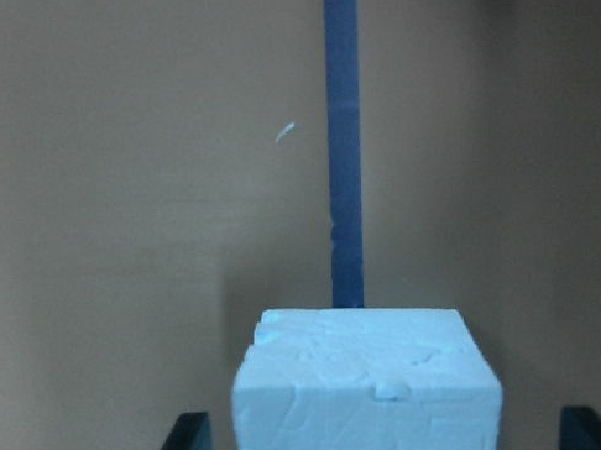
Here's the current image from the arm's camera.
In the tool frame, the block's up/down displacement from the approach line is 1.9 cm up.
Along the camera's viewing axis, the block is 12.5 cm out.
